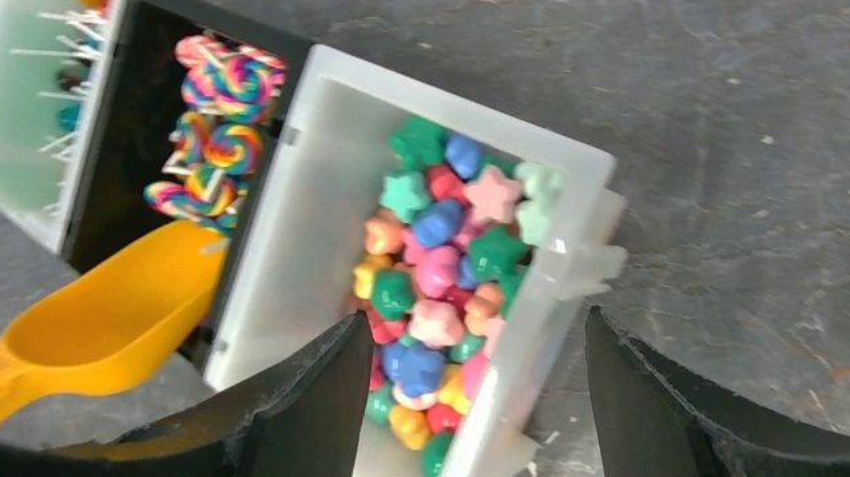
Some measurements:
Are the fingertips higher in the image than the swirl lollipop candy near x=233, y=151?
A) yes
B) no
B
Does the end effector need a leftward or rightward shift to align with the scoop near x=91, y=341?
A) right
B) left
B
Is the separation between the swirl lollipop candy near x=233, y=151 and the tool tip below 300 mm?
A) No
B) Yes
B
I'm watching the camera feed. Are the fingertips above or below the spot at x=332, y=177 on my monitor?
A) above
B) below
B
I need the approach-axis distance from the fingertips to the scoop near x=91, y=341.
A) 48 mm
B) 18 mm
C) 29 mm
A
